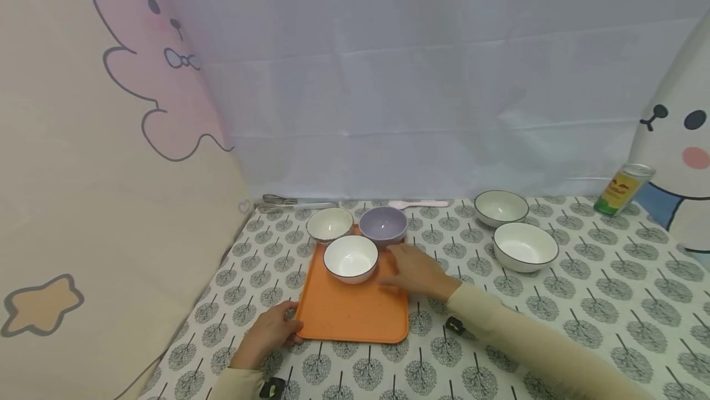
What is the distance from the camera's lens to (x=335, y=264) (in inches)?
23.25

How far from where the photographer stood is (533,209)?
649 millimetres

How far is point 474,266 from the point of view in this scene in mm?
552

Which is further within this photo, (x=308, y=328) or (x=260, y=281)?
(x=260, y=281)

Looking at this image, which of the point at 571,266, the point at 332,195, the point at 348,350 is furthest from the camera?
the point at 332,195

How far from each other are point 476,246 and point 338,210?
340mm

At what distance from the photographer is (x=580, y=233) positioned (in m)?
0.577

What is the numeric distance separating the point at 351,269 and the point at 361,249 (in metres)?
0.055

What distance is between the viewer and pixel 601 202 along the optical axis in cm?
59.8

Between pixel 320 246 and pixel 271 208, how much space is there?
24.6 cm

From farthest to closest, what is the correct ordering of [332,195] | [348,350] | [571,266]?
[332,195], [571,266], [348,350]

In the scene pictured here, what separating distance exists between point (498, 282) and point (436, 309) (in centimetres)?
14.1

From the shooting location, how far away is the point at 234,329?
0.522m

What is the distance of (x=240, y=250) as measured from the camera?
685 millimetres

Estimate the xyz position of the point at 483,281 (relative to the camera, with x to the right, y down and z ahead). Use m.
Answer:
(0.252, 0.179, 0.526)

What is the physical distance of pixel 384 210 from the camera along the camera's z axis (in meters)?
0.660

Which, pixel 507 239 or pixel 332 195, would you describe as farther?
pixel 332 195

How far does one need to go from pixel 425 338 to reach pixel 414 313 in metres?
0.048

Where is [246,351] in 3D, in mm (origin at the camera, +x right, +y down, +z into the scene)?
(-163, 248, 391)

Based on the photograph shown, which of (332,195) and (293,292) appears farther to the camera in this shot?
(332,195)

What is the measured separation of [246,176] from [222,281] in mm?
327

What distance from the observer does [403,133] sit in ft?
2.118

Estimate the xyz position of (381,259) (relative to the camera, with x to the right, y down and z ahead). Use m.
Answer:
(0.057, 0.150, 0.604)
